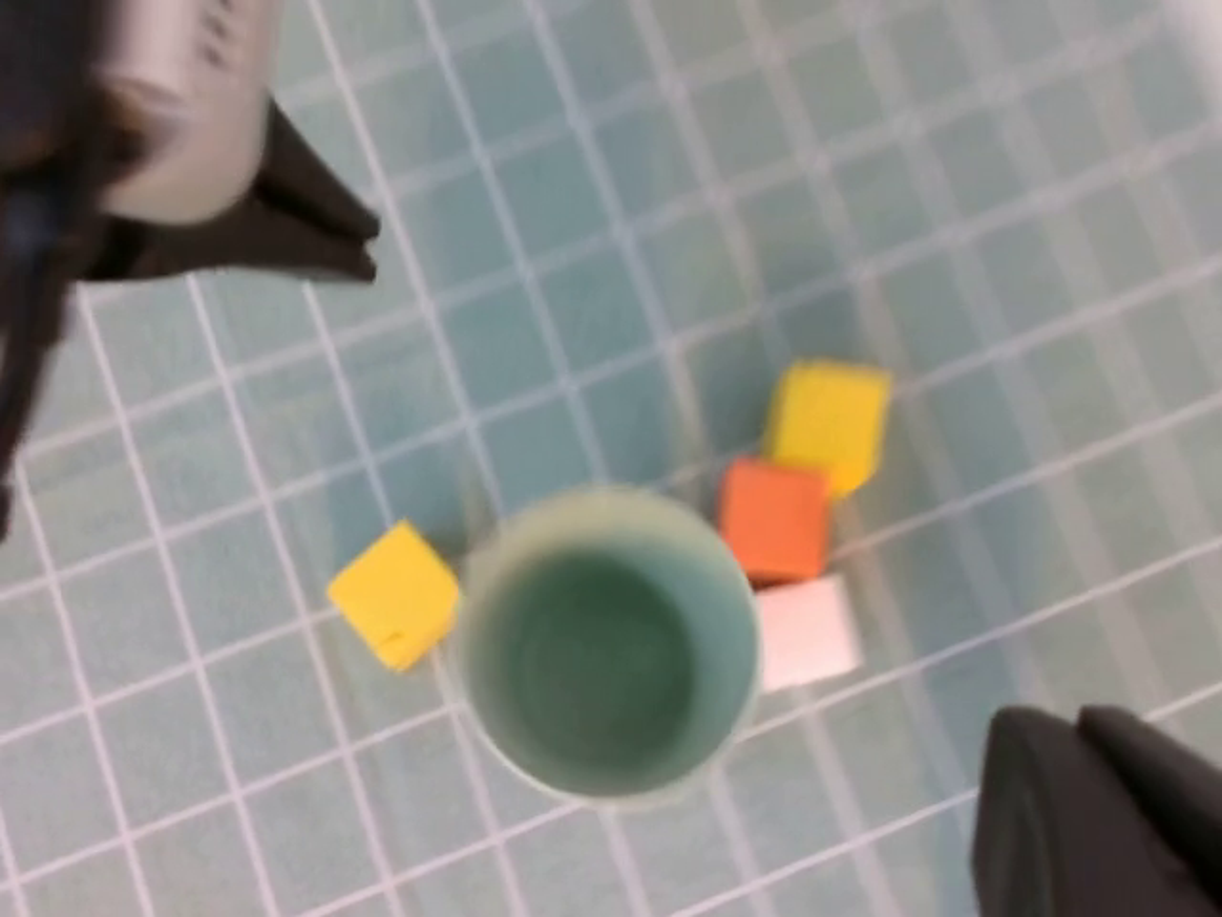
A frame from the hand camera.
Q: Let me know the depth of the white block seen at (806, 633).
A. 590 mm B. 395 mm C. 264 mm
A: B. 395 mm
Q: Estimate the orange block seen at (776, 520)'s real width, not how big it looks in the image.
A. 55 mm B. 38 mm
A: B. 38 mm
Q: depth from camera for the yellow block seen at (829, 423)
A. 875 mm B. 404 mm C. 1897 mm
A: B. 404 mm
